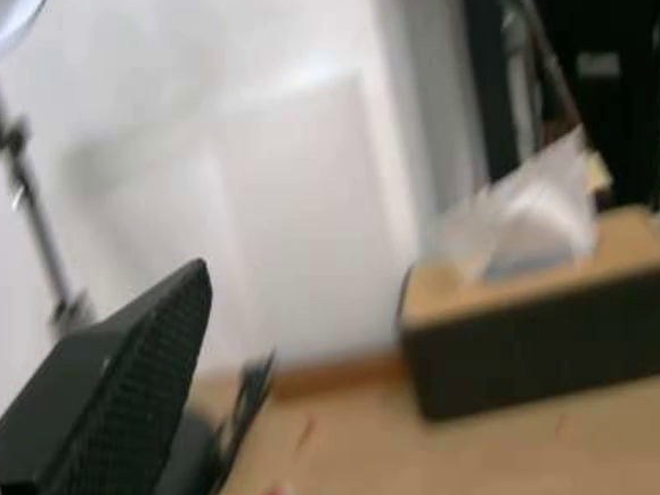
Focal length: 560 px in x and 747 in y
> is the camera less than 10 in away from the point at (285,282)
no
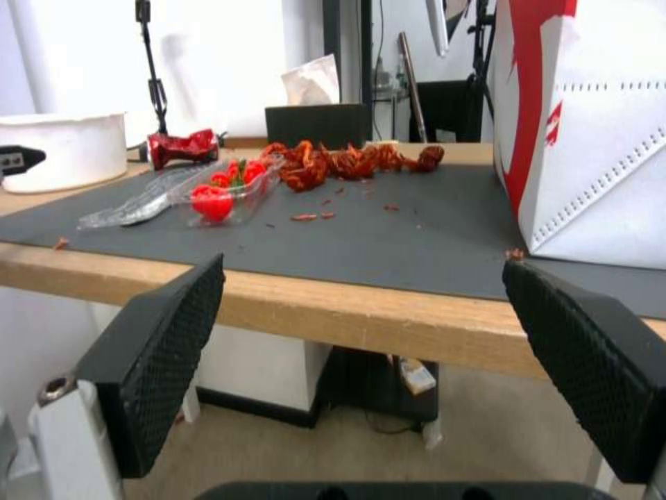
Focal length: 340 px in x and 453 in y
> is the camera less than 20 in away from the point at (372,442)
no
